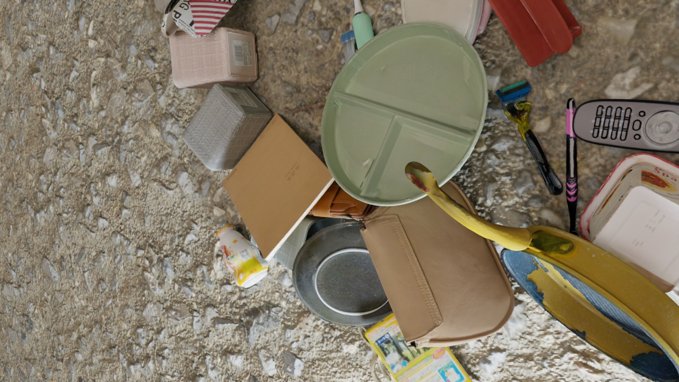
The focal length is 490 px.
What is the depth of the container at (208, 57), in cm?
78.5
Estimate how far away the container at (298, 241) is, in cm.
75.4
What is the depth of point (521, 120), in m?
0.568
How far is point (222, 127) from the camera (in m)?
0.748
